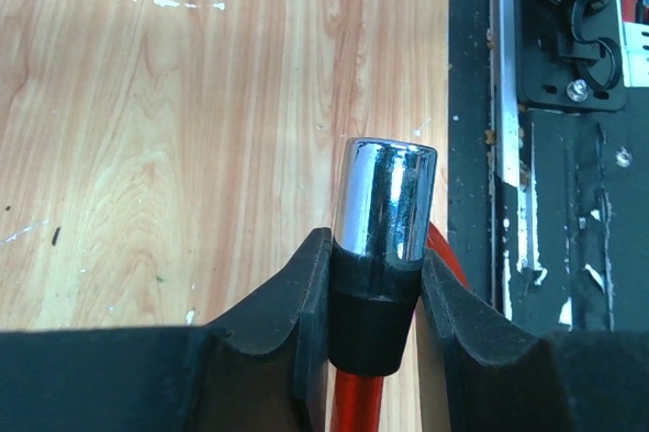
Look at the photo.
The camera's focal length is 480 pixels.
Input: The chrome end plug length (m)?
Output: Roughly 0.058 meters.
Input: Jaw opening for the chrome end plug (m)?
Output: Roughly 0.023 meters.
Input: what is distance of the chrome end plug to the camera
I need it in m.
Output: Roughly 0.114 meters.
